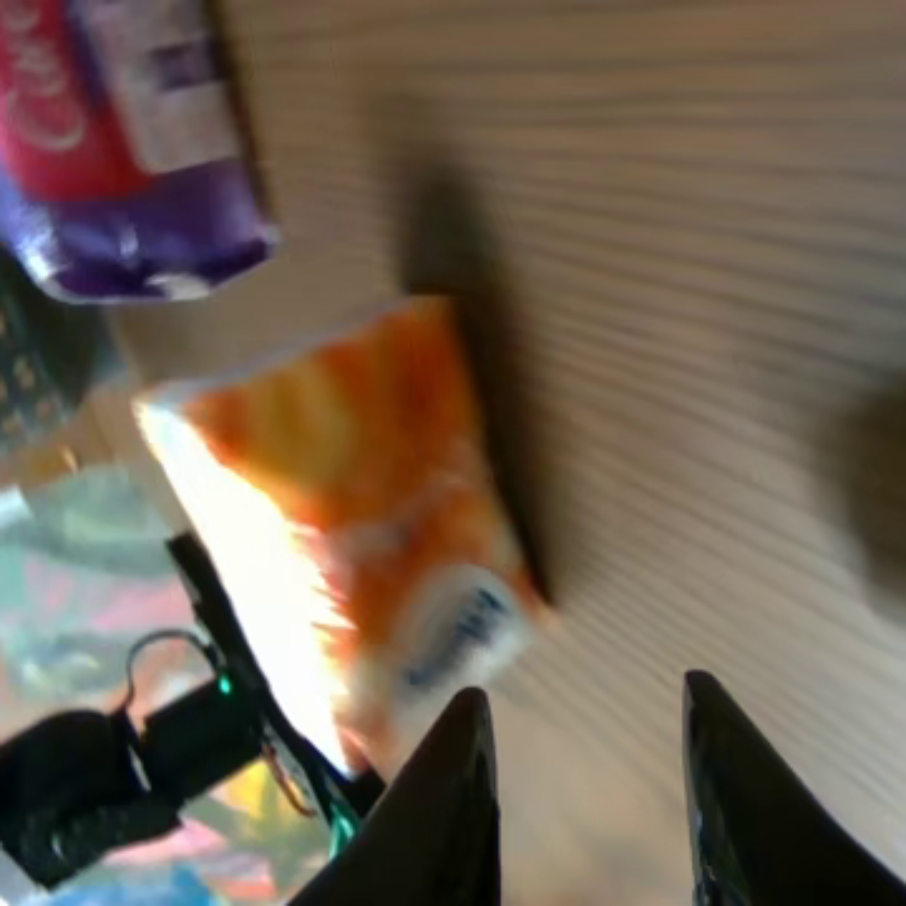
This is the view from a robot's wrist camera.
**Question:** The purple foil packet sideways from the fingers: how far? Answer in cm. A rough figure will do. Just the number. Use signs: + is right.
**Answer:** -10

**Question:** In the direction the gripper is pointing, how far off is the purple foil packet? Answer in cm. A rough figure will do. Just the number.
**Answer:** 11

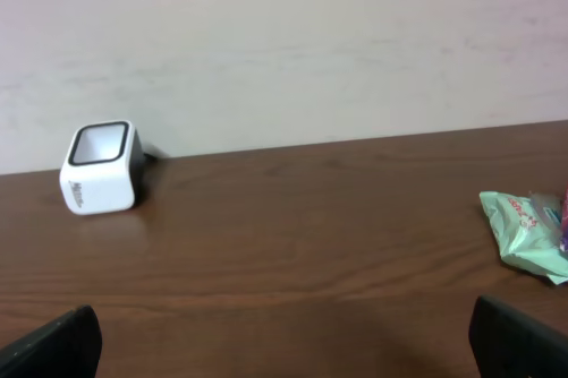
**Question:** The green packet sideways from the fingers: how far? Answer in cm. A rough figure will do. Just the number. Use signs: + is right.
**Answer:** 23

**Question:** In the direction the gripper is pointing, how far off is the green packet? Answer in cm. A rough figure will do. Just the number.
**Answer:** 23

